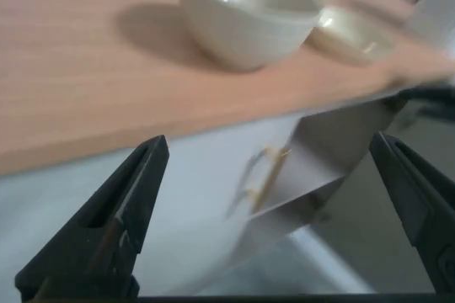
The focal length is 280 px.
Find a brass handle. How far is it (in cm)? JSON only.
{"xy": [278, 156], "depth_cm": 36.9}
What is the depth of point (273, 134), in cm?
34.9
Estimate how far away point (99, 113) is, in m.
0.198
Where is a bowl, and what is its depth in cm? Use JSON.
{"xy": [249, 32], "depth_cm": 23.9}
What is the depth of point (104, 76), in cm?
22.1
